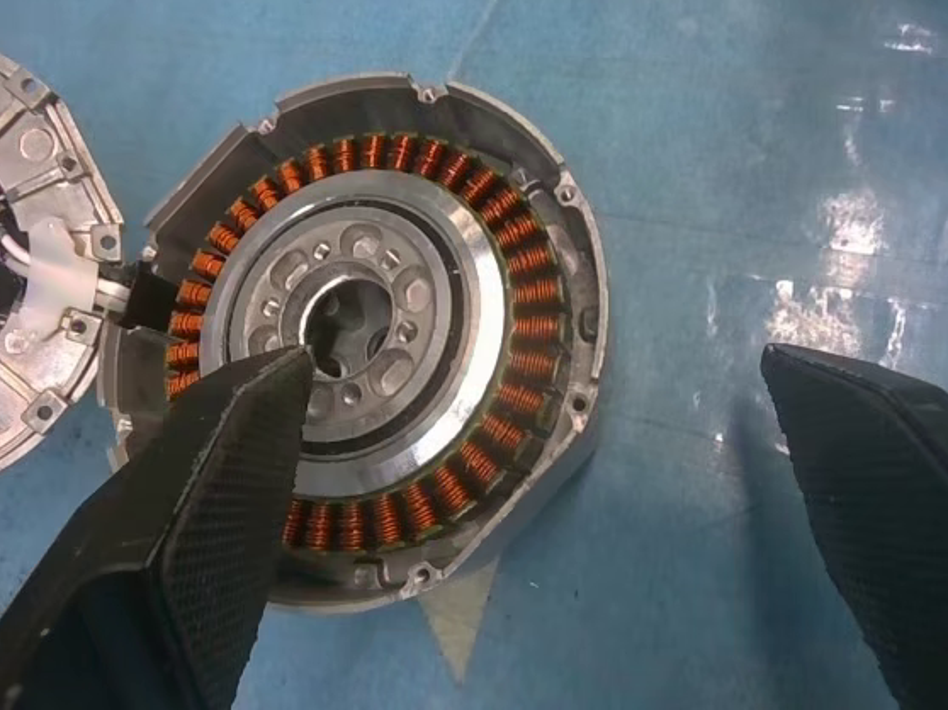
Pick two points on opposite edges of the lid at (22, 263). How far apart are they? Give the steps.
Physical size: about 7.5 cm
Opposite edges: (22, 68), (22, 456)
Apparent size = 456 - 68 = 388 px
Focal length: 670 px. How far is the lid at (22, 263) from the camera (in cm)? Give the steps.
Distance from the camera = focal length * physical size / apparent size = 670 * 7.5 / 388 = 13.0 cm
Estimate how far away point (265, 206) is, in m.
0.130
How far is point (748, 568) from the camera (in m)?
0.113
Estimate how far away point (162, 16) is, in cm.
20.0
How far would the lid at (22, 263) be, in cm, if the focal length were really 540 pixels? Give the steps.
Distance from the camera = focal length * physical size / apparent size = 540 * 7.5 / 388 = 10.4 cm
